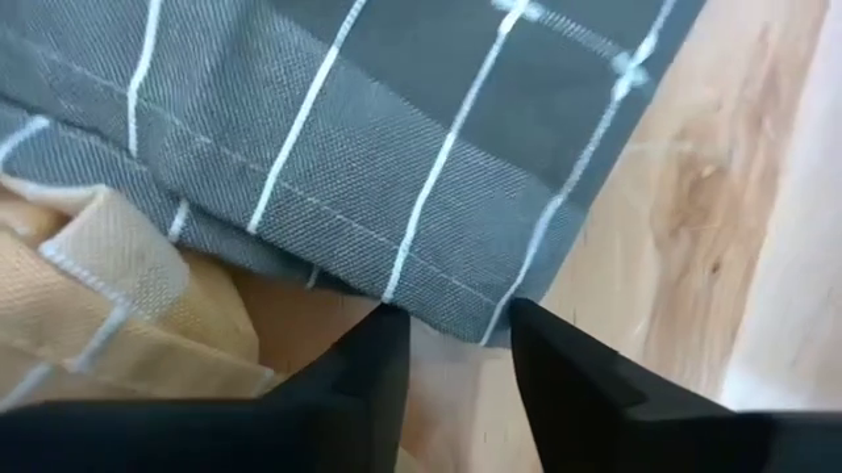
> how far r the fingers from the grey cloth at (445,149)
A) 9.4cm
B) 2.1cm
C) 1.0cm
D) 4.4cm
D)
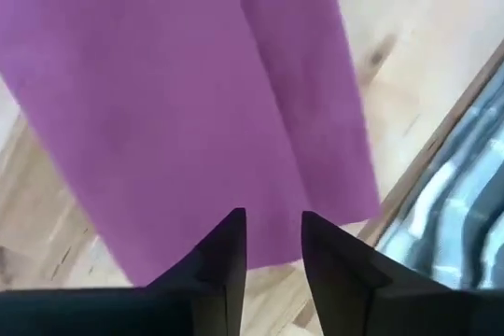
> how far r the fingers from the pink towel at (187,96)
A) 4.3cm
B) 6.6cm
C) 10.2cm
B)
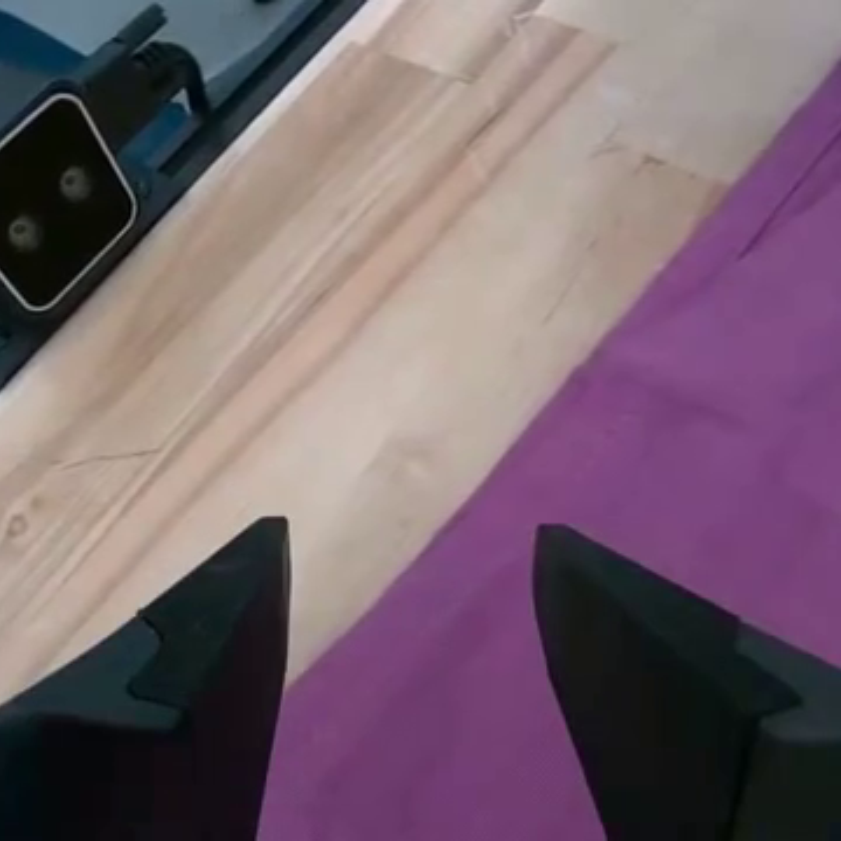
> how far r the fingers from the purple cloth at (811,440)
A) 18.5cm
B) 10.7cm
B)
